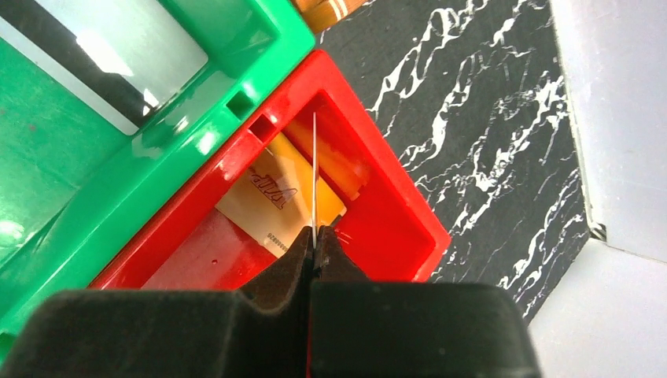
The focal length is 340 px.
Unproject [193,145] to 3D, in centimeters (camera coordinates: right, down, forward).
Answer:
(-4.2, -1.4, 10.2)

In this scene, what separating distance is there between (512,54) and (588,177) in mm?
239

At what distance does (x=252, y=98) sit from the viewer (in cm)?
10.8

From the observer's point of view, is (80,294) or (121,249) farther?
(121,249)

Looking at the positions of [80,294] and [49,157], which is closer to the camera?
[80,294]

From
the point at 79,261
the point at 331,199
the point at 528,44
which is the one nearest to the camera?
the point at 79,261

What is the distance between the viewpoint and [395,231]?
193 mm

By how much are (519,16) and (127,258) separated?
0.336m

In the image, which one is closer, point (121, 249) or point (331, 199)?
point (121, 249)

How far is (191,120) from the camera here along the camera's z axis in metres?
0.108

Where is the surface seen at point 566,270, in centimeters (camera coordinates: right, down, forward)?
(34.1, 11.4, 49.5)

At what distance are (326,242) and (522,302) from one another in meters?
0.387

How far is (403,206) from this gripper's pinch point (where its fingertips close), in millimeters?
43

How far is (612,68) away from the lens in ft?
1.078

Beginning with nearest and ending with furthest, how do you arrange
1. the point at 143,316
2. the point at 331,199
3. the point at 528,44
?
1. the point at 143,316
2. the point at 331,199
3. the point at 528,44

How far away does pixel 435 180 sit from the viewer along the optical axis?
10.93 inches

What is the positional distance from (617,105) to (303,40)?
38.8 cm

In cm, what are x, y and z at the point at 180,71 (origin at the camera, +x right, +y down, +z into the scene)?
(-7.3, -5.7, 16.0)

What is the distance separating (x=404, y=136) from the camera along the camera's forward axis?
24.9 centimetres

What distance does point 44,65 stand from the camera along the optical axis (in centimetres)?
13.5

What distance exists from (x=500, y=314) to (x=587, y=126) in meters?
0.460

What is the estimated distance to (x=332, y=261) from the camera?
0.321ft

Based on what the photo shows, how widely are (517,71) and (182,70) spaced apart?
11.05 inches

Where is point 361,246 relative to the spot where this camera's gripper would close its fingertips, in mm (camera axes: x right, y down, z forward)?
(24, 15, 56)

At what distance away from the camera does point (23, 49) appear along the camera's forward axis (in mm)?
131

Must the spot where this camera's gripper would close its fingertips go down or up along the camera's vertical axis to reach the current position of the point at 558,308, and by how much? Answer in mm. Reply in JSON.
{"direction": "down", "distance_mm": 144}

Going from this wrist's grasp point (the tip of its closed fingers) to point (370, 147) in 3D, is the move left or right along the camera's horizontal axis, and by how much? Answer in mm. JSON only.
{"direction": "right", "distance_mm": 23}
